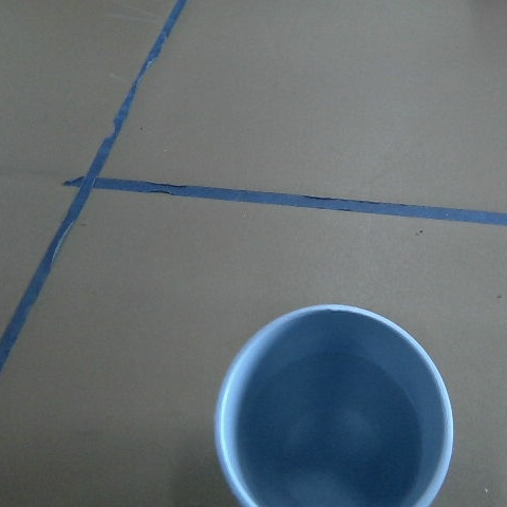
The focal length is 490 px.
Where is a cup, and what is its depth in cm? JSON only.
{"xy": [333, 417], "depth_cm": 24.0}
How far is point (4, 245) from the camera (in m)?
0.329
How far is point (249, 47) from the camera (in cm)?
43.9
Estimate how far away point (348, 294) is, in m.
0.301
